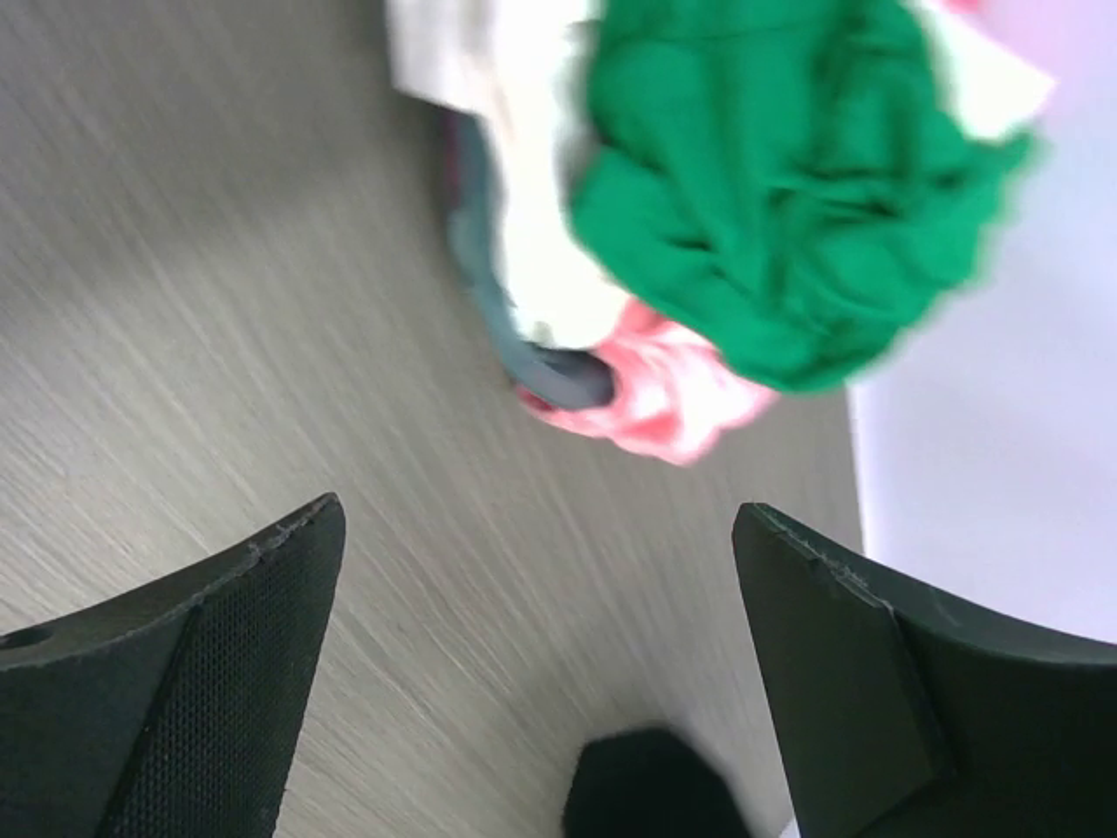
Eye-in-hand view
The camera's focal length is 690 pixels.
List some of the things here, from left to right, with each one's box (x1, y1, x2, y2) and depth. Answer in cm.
white cloth: [387, 0, 1054, 349], 24.3 cm
gray cloth: [445, 112, 614, 410], 32.7 cm
pink cloth: [518, 300, 778, 466], 35.2 cm
black object: [562, 728, 749, 838], 65.1 cm
green cloth: [572, 0, 1030, 391], 33.8 cm

